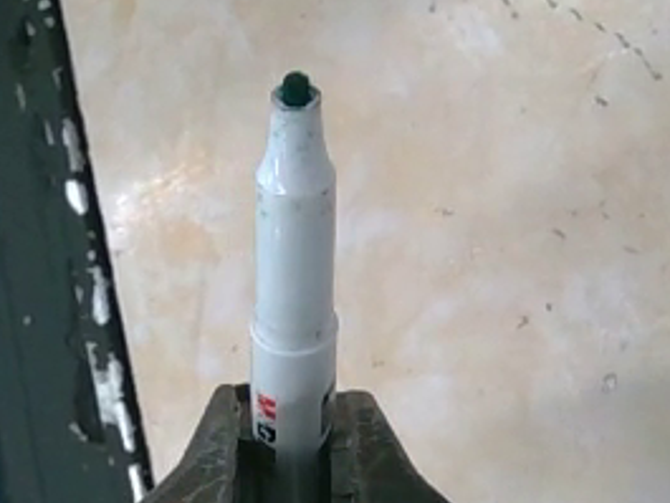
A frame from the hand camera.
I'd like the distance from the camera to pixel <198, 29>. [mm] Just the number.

275

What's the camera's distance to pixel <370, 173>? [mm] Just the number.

240

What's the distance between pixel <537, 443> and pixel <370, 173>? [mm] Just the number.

75

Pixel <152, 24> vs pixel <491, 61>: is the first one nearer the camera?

nope

